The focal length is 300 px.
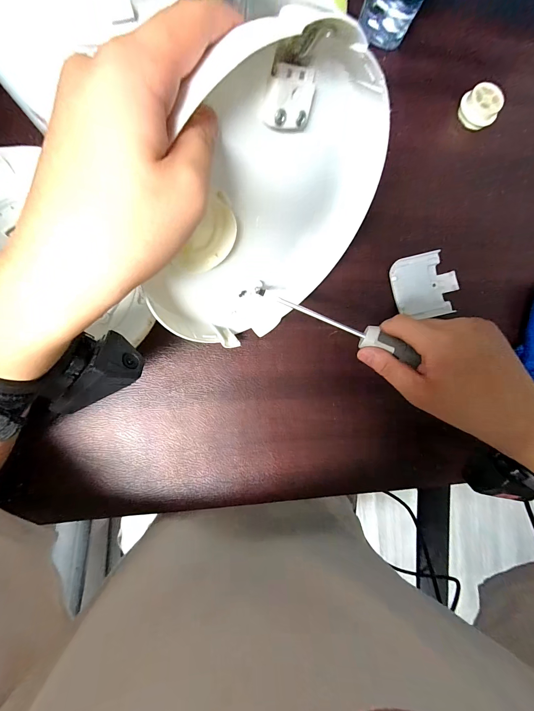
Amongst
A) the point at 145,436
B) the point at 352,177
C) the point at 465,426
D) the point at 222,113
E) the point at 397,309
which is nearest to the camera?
the point at 222,113

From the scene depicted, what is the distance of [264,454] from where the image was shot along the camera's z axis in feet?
1.02

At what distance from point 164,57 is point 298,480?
32.4 cm

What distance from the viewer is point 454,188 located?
1.209 ft

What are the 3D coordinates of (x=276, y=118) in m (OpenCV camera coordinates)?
(0.005, -0.135, 0.170)

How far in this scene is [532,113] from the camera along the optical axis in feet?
1.72

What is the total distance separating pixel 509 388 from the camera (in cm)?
20.5

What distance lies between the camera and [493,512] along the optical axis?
1.251ft

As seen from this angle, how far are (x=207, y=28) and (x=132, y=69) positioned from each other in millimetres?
45

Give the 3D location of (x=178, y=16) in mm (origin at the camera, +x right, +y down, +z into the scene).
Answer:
(-33, -126, 112)

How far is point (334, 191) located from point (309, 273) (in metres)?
0.08

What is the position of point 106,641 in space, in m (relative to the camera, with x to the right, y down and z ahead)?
(-0.095, 0.171, 0.179)

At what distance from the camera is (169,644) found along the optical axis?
18.4cm

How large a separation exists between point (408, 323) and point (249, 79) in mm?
185

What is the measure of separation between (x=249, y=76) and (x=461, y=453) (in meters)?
0.32

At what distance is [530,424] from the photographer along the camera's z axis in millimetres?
201

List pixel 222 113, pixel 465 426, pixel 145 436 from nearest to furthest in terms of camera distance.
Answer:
pixel 222 113 → pixel 465 426 → pixel 145 436

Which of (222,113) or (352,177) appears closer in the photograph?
(222,113)

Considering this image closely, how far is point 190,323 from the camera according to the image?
0.820ft

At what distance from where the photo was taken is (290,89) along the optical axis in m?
0.17

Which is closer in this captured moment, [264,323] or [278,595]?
[278,595]

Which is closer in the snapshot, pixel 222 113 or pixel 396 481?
pixel 222 113

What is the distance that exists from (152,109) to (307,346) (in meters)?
0.24
